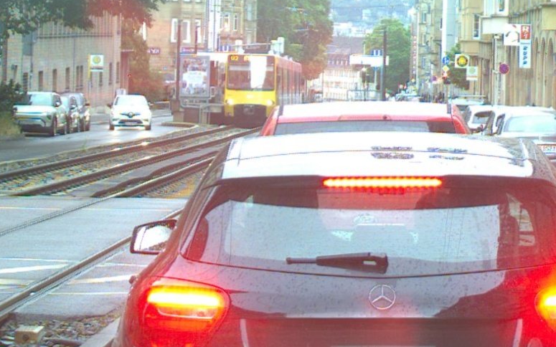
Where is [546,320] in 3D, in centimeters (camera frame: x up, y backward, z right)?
(-44, -744, 81)

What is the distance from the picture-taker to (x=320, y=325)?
740 cm

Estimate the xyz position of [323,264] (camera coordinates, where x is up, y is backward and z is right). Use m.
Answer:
(-0.28, -7.45, 0.14)

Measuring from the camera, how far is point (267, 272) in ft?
24.4

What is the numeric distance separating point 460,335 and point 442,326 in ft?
0.20

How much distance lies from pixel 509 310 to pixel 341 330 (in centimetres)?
51

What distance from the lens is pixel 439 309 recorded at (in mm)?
7399

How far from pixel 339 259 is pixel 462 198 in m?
0.42

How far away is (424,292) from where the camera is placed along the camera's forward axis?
24.3 ft

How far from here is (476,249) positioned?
24.2 ft

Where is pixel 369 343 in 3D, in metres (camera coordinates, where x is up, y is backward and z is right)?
(-0.51, -7.38, 0.27)

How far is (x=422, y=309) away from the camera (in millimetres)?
7422

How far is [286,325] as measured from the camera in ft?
24.4

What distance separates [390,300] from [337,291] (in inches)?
6.4

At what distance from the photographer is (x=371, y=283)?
741 centimetres

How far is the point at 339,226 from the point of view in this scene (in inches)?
295
